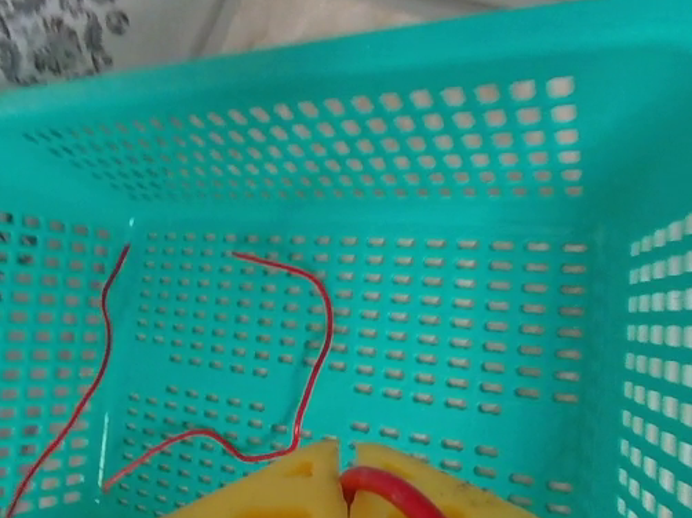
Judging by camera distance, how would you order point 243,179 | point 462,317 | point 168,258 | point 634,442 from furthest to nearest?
point 168,258, point 243,179, point 462,317, point 634,442

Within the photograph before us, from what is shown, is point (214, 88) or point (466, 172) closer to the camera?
point (214, 88)

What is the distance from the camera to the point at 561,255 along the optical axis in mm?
229

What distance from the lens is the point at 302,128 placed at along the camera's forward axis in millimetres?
213

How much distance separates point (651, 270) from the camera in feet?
0.576

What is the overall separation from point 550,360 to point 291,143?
0.140 m

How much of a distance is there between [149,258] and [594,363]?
9.95 inches

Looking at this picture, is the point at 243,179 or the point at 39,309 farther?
the point at 39,309

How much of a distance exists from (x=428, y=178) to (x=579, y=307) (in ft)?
0.272

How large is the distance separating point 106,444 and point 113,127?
199mm

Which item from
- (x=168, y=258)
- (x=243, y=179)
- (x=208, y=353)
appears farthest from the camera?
(x=168, y=258)

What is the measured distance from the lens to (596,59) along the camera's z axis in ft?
0.462

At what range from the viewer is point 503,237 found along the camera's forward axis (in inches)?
9.45

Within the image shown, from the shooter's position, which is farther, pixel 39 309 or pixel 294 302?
pixel 39 309

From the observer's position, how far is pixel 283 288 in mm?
287

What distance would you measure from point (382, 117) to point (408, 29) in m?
0.036

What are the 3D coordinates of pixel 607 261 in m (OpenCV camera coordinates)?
(0.105, 0.001, 0.216)

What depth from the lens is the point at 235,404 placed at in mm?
293

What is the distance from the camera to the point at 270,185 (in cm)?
26.7

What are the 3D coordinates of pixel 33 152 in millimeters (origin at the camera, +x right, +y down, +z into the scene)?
(-162, -55, 280)

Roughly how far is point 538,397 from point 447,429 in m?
0.043

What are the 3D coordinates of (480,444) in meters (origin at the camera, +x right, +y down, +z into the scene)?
(0.059, 0.081, 0.235)

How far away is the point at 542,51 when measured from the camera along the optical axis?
0.469ft
